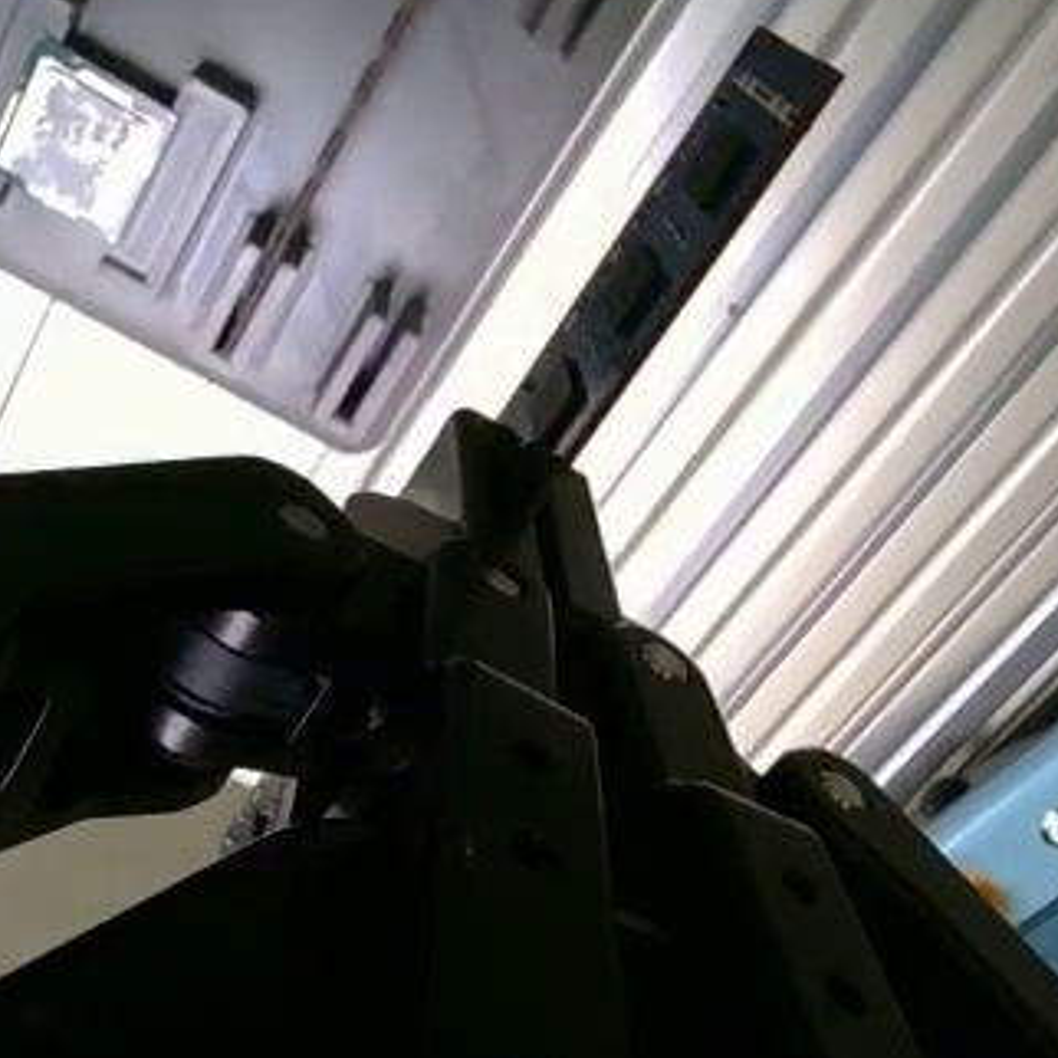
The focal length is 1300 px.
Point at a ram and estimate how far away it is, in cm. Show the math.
Pixel: (678, 231)
Edges: (534, 440), (801, 49)
Size in the image = √((801 - 534)² + (440 - 49)²) = 473 px
Physical size ≈ 5.1 cm
Depth = focal length × physical size / size in the image = 1300 × 5.1 / 473 = 14.0 cm
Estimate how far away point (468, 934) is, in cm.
7.2
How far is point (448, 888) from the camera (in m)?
0.075
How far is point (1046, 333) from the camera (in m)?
0.359
